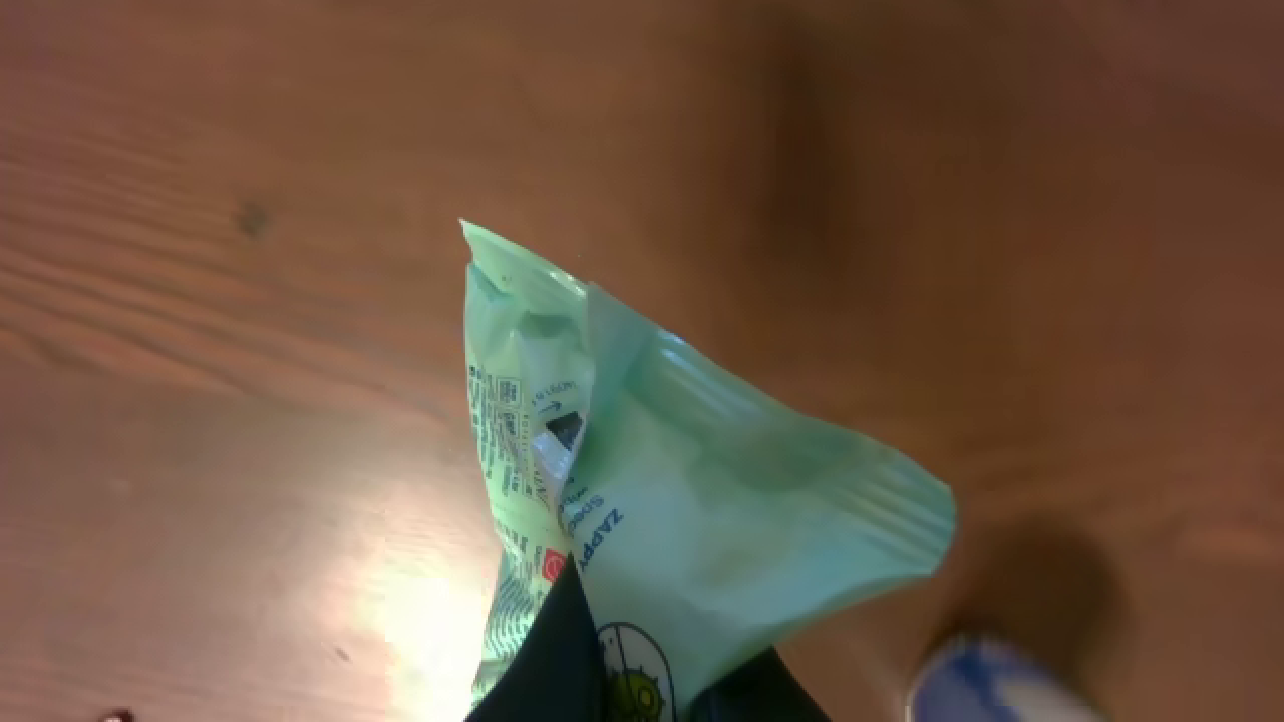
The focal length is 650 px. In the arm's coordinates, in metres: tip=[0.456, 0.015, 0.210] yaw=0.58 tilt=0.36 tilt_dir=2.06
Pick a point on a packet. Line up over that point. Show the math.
Packet: pixel (691, 472)
Going straight down, the gripper lands at: (634, 597)
Error right in the image ≈ 0.006 m
Error up in the image ≈ 0.022 m
Image right, in the arm's axes = (cos(yaw), sin(yaw)) = (cos(0.58), sin(0.58)) = (0.836, 0.548)
Image up, in the arm's axes = (-sin(yaw), cos(yaw)) = (-0.548, 0.836)
Move = error right × image right + error up × image up = 0.006 × (0.836, 0.548) + 0.022 × (-0.548, 0.836) = (-0.007, 0.022) m
Target = tip + move = (0.456, 0.015) + (-0.007, 0.022) = (0.449, 0.037) m
Length of the move = √((-0.007)² + 0.022²) = 0.023 m
Already lined up (within 0.02 m)? 0.023 ≥ 0.02, so no
